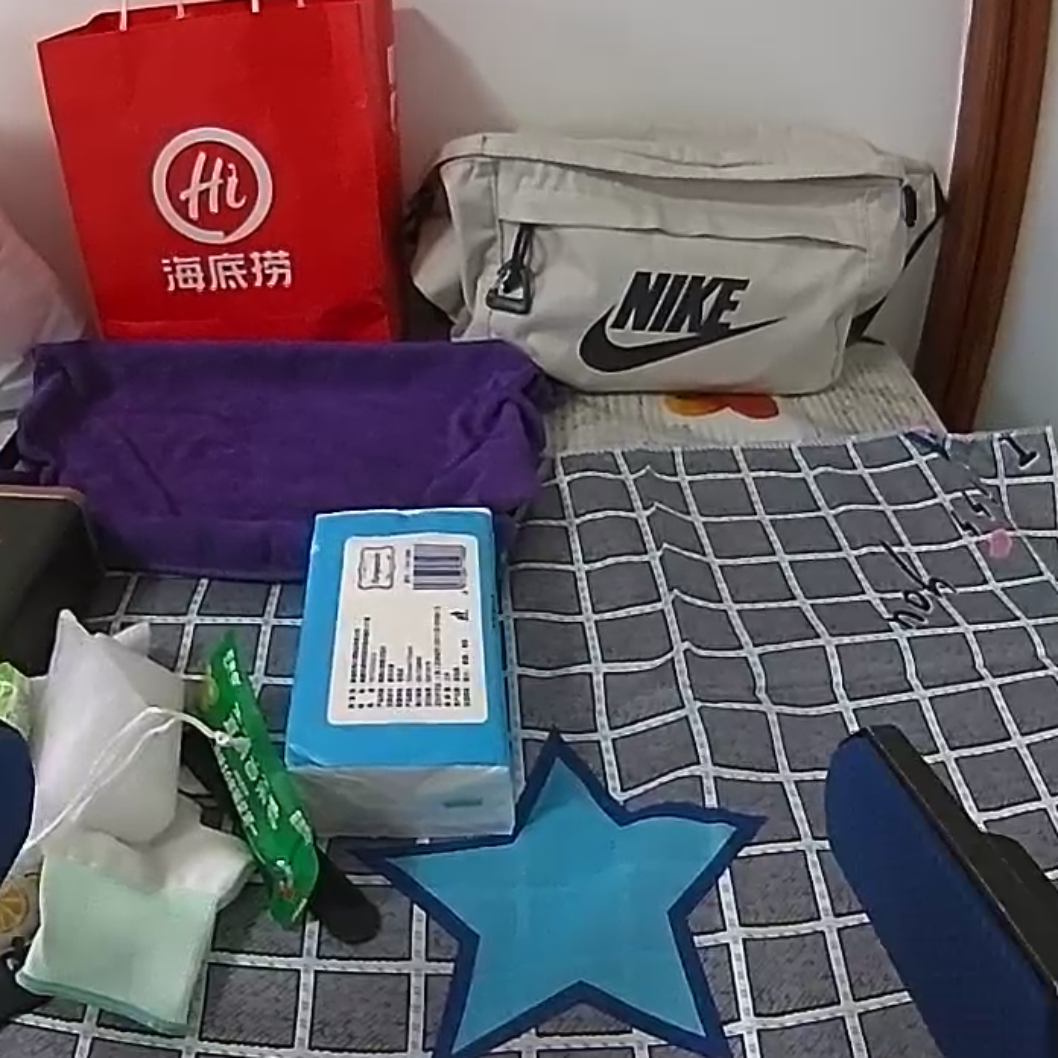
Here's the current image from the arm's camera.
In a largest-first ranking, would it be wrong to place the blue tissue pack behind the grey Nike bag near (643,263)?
no
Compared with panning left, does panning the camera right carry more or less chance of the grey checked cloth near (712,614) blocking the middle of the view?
more
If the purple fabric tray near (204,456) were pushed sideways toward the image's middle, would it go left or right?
right
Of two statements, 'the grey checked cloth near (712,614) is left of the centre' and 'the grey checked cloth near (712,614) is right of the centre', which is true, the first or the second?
the second
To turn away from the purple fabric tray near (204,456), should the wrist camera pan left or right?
right
